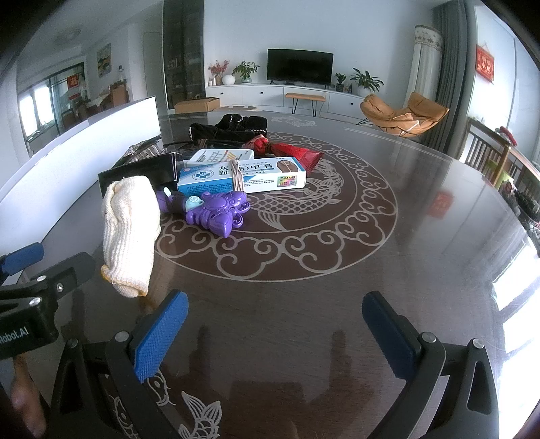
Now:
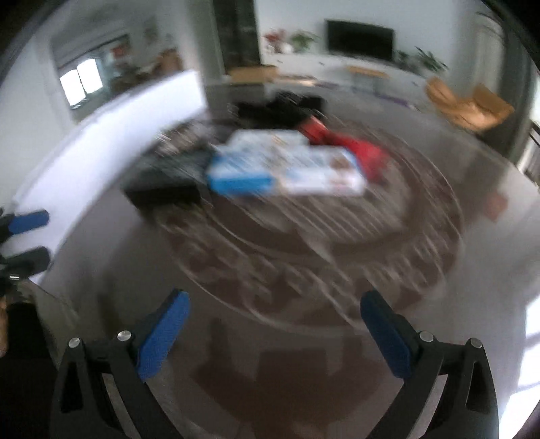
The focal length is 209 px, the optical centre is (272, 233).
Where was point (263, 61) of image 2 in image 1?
[206, 94]
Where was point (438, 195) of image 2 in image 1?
[364, 174]
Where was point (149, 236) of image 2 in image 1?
hidden
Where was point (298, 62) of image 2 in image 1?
[239, 93]
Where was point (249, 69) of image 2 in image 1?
[193, 102]
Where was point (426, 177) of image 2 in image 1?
[352, 164]
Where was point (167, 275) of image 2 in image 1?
hidden
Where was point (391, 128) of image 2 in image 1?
[322, 135]
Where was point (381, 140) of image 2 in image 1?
[313, 144]
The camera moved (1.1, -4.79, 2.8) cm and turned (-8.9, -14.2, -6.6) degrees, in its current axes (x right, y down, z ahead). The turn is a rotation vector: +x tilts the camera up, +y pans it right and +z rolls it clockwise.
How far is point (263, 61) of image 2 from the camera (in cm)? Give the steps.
In image 1: (206, 94)
Lens distortion: too large to triangulate
Estimated depth ≈ 213.2 cm
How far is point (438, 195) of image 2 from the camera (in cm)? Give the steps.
In image 1: (364, 174)
Lens distortion: too large to triangulate
Estimated depth ≈ 14.4 cm
